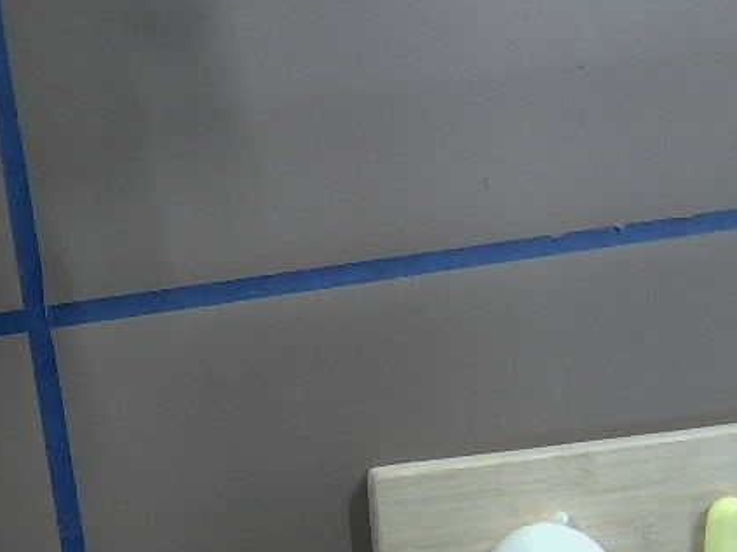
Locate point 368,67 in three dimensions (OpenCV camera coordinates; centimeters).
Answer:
(0.0, -9.4, 37.1)

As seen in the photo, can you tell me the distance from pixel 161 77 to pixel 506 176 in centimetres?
16.1

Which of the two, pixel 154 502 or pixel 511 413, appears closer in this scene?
pixel 154 502

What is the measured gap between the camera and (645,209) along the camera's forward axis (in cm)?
38.9

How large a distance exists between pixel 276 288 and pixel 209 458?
0.264 feet

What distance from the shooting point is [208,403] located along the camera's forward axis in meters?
0.351

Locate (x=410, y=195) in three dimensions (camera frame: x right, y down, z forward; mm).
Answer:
(19, -36, 371)

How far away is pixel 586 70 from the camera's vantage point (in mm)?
388

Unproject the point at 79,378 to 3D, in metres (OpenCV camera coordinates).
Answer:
(-0.124, 0.044, 0.343)

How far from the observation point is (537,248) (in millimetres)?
380

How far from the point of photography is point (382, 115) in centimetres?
37.1

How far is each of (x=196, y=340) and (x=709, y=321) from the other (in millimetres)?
243

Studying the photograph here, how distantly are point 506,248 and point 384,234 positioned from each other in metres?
0.058

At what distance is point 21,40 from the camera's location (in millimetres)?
348

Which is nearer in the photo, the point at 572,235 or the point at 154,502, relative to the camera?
the point at 154,502

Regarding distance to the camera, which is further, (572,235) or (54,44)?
(572,235)

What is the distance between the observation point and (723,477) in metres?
0.372

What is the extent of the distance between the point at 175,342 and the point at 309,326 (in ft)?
0.194

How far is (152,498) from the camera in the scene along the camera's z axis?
0.345m

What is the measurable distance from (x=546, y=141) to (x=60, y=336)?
0.772 feet

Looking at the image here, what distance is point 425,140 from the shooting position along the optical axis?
14.72 inches
